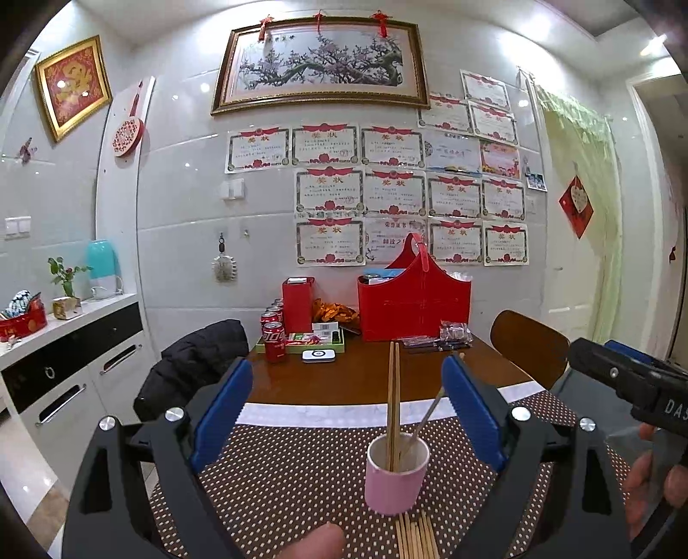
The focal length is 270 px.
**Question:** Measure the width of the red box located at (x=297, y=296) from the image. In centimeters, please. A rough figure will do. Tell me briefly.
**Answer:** Close to 10 cm.

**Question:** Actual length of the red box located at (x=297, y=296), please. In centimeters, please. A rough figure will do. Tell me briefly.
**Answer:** close to 18 cm

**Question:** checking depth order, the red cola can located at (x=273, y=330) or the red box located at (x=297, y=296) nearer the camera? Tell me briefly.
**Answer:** The red cola can is nearer.

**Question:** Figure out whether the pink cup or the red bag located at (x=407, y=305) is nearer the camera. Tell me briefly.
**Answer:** Going with the pink cup.

